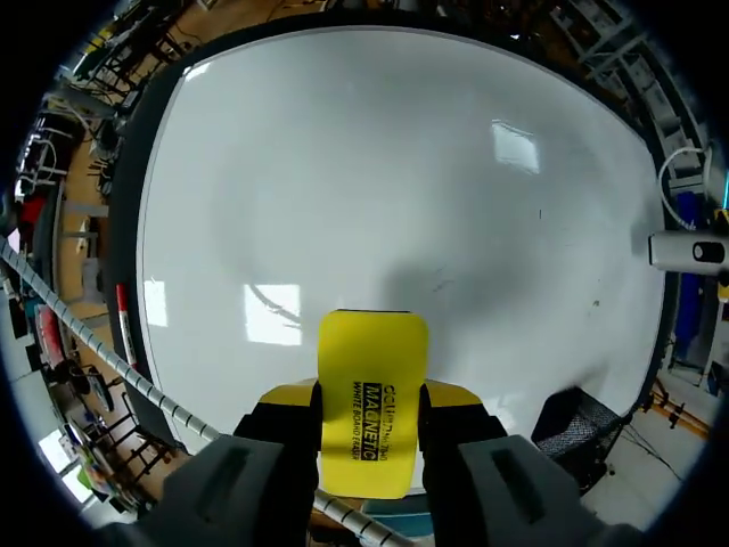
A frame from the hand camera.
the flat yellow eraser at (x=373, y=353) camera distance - 96 millimetres
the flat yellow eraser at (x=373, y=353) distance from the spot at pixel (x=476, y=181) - 173 millimetres
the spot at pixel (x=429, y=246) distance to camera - 189 millimetres
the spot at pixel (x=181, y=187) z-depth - 185 millimetres
